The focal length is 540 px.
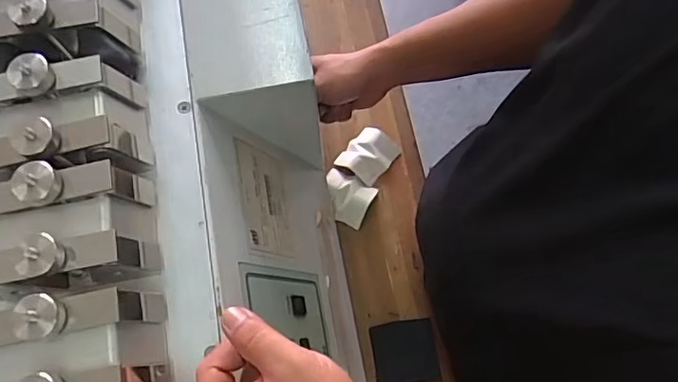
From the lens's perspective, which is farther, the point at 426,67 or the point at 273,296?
the point at 426,67

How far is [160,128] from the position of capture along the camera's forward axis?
383mm

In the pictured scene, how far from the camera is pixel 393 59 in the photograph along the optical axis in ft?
1.75

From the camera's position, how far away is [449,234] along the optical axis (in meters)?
0.42

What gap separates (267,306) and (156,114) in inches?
6.50

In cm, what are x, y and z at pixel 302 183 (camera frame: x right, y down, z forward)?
(-3.6, -0.7, 53.0)

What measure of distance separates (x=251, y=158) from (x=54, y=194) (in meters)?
0.16

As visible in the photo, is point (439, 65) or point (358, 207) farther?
point (358, 207)

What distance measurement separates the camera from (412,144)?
651 mm

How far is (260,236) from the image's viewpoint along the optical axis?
0.42 meters

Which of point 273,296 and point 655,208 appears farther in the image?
point 273,296

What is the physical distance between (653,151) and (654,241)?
0.04 metres

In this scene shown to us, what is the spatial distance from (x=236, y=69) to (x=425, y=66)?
0.719 feet

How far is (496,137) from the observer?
39.5cm

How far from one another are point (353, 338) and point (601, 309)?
286mm

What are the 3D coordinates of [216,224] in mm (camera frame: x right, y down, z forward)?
(-85, 23, 368)

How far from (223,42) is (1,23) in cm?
14.4

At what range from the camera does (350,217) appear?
619 millimetres

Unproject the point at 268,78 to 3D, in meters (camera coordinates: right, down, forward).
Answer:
(-0.052, -0.083, 0.395)

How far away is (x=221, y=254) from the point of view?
36.4cm

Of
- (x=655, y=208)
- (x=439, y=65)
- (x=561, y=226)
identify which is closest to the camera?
(x=655, y=208)

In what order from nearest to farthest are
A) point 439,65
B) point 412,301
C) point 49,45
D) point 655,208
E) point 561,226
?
1. point 655,208
2. point 561,226
3. point 49,45
4. point 439,65
5. point 412,301

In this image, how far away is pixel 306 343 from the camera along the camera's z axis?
42.4cm
